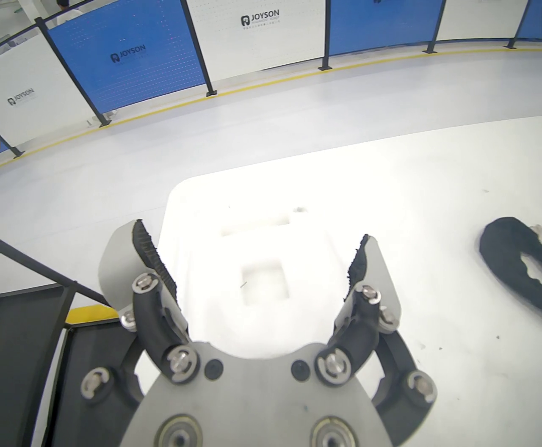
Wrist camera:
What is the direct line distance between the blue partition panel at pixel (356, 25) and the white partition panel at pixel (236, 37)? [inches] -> 53.3 inches.
